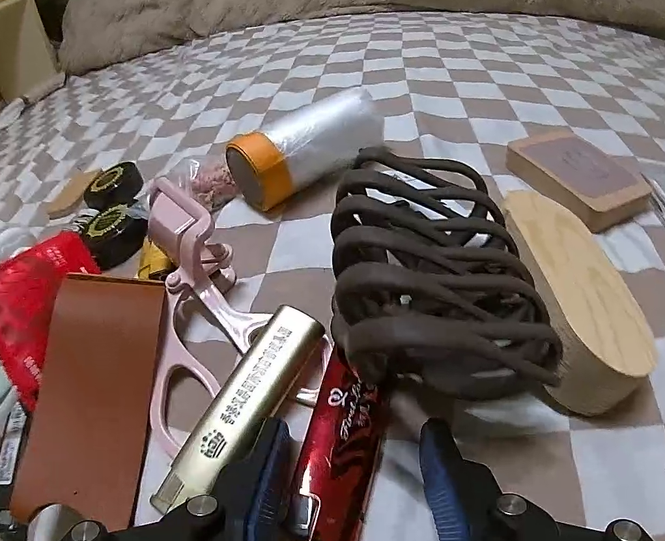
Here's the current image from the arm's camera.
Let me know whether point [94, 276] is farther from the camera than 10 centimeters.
yes

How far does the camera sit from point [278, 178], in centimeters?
From the lens, point [278, 178] is about 19.6 centimeters away.

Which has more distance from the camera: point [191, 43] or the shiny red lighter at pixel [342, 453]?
For the shiny red lighter at pixel [342, 453] versus point [191, 43], the deeper object is point [191, 43].

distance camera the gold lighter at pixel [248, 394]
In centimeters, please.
The gold lighter at pixel [248, 394] sits 12.0 centimeters from the camera.

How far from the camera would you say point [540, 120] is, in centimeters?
The distance between the lens and point [540, 120] is 25.5 centimeters.

